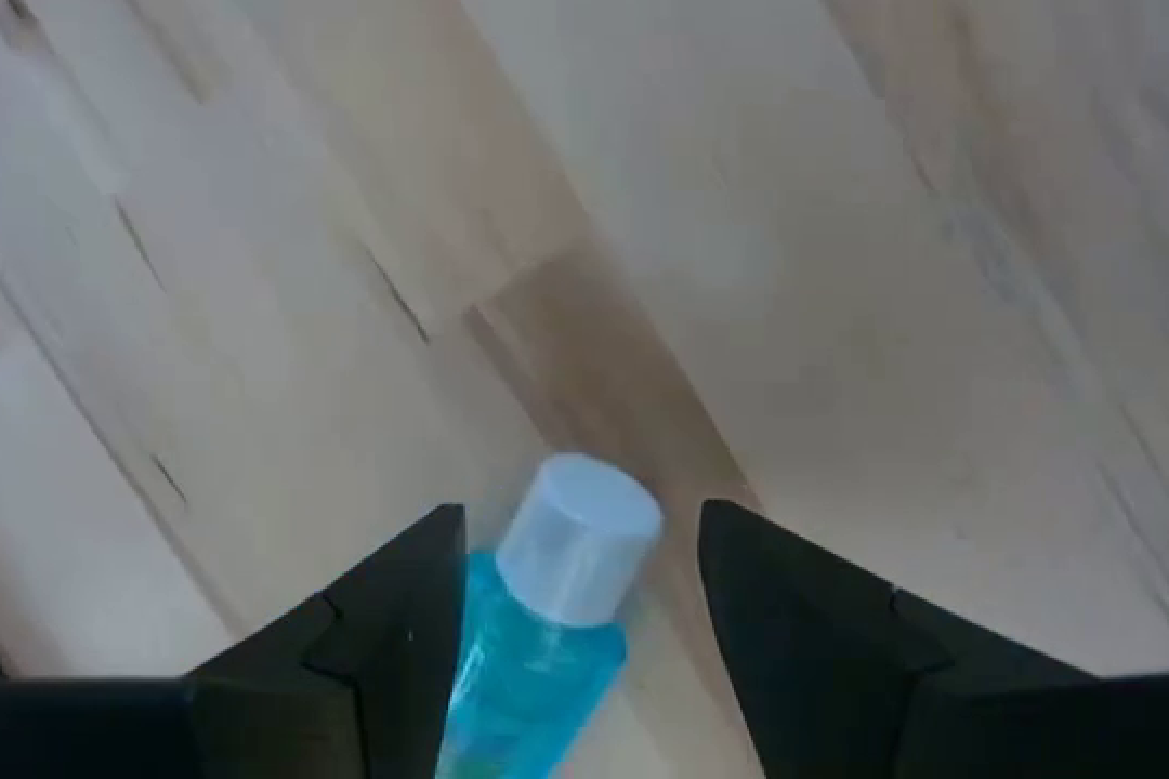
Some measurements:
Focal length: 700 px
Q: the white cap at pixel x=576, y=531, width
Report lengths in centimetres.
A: 2.3cm
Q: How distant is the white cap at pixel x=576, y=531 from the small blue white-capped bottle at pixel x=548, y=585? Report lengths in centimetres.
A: 1.1cm
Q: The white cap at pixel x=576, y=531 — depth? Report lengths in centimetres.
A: 11.1cm
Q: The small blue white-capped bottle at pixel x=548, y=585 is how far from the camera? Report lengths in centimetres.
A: 11.5cm
